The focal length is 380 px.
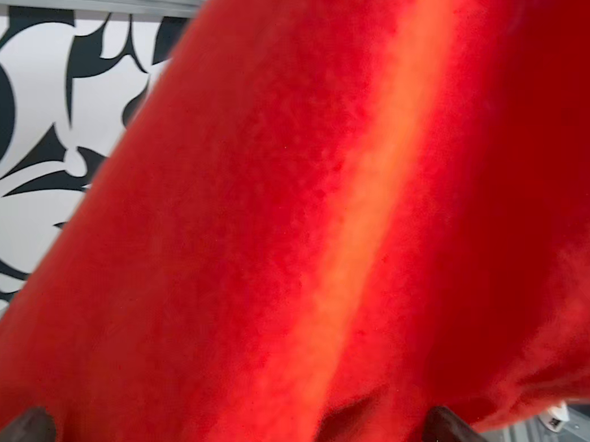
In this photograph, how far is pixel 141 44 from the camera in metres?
0.576

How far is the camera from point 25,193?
0.484m

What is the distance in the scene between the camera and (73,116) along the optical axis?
0.509 metres

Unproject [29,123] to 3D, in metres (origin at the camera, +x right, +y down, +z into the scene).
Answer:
(-0.352, -0.122, 0.447)

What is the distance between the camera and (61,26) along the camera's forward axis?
437 millimetres

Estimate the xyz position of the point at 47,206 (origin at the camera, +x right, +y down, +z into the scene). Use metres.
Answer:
(-0.383, -0.021, 0.529)

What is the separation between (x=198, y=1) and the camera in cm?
61.8

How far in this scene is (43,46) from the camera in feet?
1.388

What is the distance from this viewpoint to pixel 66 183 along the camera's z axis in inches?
21.60

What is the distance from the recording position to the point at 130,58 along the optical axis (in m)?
0.569

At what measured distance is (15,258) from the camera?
1.662 feet

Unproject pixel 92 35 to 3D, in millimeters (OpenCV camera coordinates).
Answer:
(-283, -243, 485)
